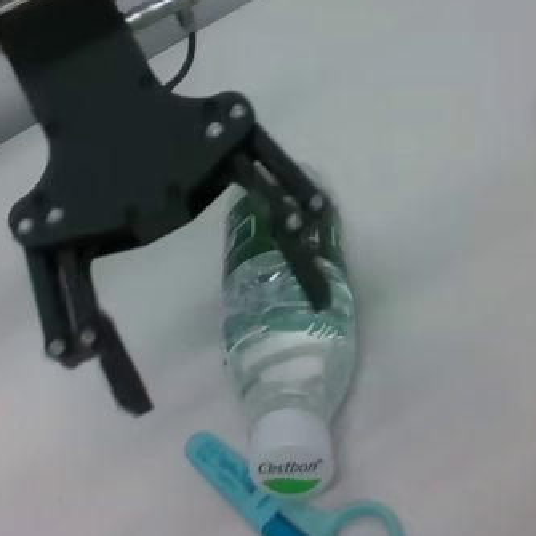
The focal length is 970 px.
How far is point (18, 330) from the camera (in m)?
0.57
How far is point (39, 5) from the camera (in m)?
0.35
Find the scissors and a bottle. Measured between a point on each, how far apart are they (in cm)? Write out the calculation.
Scissors: pixel (282, 520), depth ≈ 37.4 cm
Bottle: pixel (290, 352), depth ≈ 38.5 cm
Gap in the image plane ≈ 6.2 cm
Depth gap = 38.5 - 37.4 = 1.1 cm
Distance = √(gap in the image plane² + depth gap²) = √(6.2² + 1.1²) = 6.3 cm
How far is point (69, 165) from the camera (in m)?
0.34
